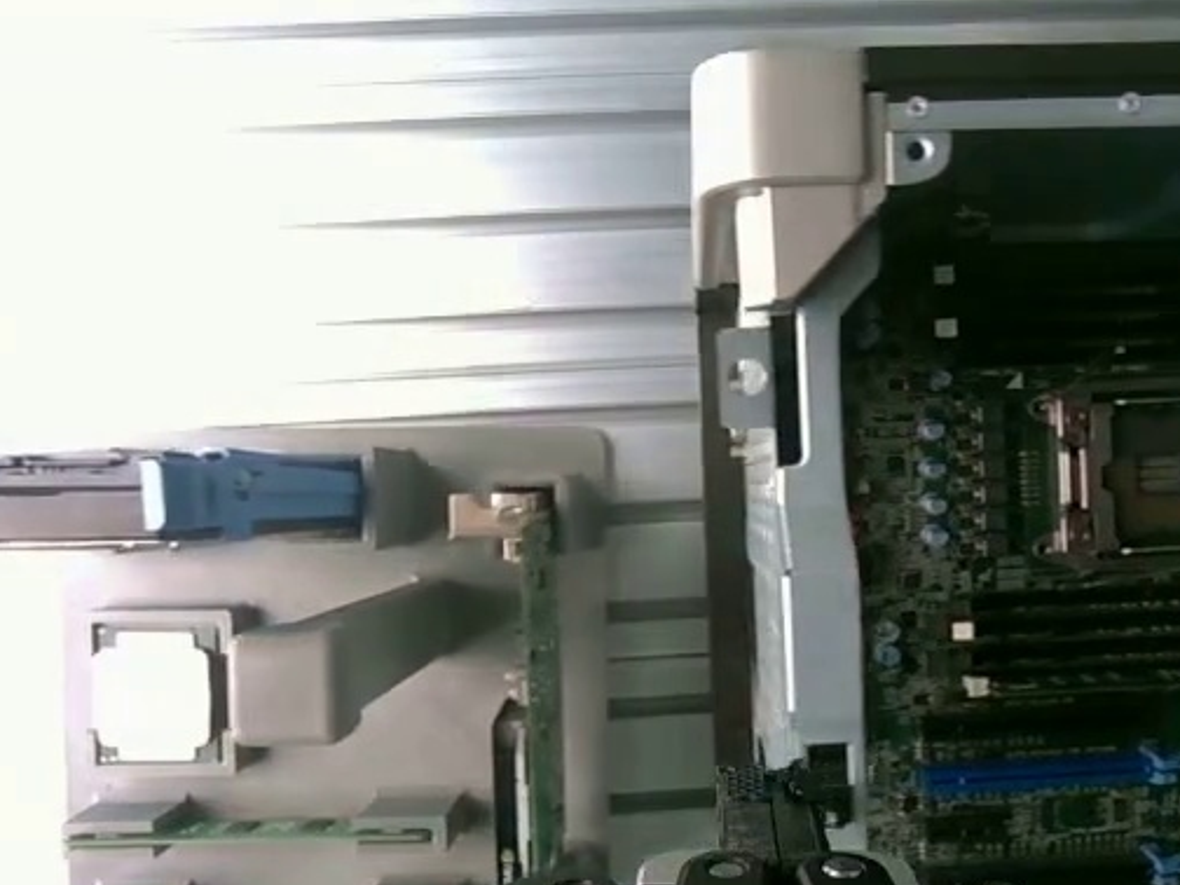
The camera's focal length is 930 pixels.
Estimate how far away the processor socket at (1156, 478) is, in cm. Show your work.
Actual size ≈ 6.8 cm
Opposite edges: (1151, 379), (1160, 552)
Size in the image = sqrt((1160 - 1151)^2 + (552 - 379)^2) = 173 px
Distance = focal length * actual size / size in the image = 930 * 6.8 / 173 = 36.6 cm
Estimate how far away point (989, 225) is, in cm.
33.4
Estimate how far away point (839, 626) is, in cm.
21.1
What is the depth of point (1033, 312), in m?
0.36
